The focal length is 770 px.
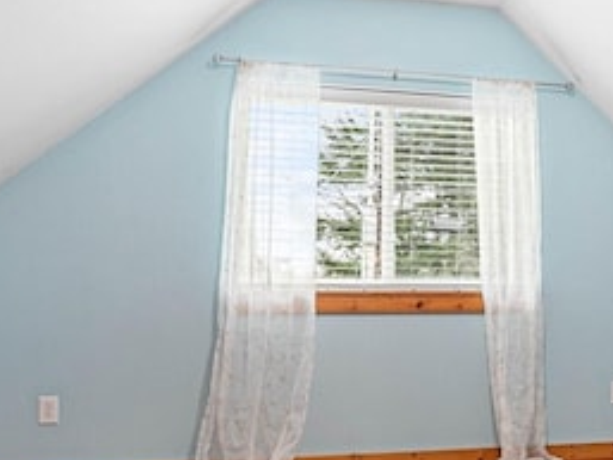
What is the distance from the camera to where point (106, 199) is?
337 cm

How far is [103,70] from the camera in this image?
3022mm

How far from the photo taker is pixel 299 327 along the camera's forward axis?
3.25 meters

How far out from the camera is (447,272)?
345 centimetres

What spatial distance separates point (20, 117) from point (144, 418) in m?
1.24

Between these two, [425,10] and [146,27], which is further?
[425,10]

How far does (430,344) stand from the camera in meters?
3.36

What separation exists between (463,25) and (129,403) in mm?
2167

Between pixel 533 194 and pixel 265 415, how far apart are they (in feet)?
4.90

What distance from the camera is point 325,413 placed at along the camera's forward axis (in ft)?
10.9

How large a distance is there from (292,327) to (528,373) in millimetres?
1048

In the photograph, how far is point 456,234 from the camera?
346cm

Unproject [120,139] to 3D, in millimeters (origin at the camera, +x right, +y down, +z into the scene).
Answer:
(-715, -352, 3393)

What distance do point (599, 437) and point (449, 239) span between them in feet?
3.81

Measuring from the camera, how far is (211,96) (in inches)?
135

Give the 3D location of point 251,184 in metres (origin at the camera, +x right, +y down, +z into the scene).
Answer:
(-0.20, -0.18, 3.31)

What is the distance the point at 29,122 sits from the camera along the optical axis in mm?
3011

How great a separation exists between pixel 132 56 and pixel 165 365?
1211mm

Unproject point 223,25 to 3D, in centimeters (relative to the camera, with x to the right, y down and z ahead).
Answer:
(-31, -83, 342)
